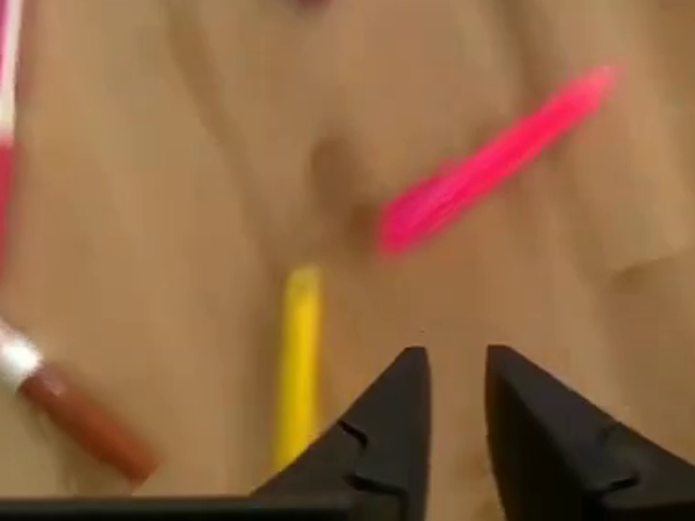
Is the white-and-brown marker located at (2, 348) positioned to the left or right of the gripper in this frame? Answer in a sentence.
The lateral correction needed for the white-and-brown marker located at (2, 348) is to the left.
So is the yellow marker located at (304, 287) left of the fingers, or right of them? Answer in a sentence.
The lateral correction needed for the yellow marker located at (304, 287) is to the left.
How far should the fingers shift up or down, in the wrist frame, to be in line with the pink highlighter located at (450, 192)? Answer in a sentence.
In the eye-in-hand camera, the up/down gap between the gripper's aim and the pink highlighter located at (450, 192) is 1.2cm up.
If we only count the gripper's forward direction, how far is the pink highlighter located at (450, 192) from the fingertips? Answer in a sentence.
For the fingertips to be even with the pink highlighter located at (450, 192), the arm must advance 8.5cm.
If we only count the gripper's forward direction, how far is the yellow marker located at (304, 287) from the fingertips? Answer in a sentence.
The fingertips would draw even with the yellow marker located at (304, 287) after a forward move of 7.7cm.
